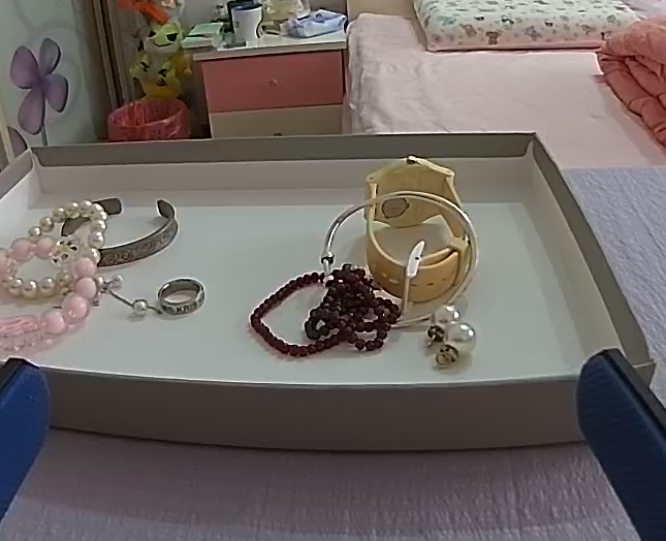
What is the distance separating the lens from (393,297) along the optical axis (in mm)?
286

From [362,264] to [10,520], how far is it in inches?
7.83

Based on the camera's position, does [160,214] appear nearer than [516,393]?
No

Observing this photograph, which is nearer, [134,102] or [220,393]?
[220,393]

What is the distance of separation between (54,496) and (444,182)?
9.19 inches

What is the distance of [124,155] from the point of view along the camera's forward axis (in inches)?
15.30

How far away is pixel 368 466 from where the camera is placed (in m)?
0.212

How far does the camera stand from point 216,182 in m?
0.384

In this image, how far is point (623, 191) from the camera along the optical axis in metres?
0.364

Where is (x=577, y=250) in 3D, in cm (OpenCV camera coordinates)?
(11.2, -0.7, 27.8)

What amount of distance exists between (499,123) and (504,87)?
22.6 centimetres

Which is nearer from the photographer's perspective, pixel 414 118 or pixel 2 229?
pixel 2 229

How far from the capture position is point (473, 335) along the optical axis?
0.254m

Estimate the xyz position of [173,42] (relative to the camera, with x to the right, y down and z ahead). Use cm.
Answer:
(-52.5, -74.0, 195.4)

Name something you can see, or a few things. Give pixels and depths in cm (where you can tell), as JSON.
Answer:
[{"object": "bed", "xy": [497, 94], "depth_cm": 138.6}, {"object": "shallow grey box tray", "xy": [214, 415], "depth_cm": 20.8}, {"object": "silver ring", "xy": [180, 296]}, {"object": "bangle", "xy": [415, 229]}, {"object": "silver cuff", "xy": [152, 229], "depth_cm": 35.5}]

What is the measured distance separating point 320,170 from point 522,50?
4.901ft

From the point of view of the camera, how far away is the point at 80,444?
221mm

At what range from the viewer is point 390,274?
278mm
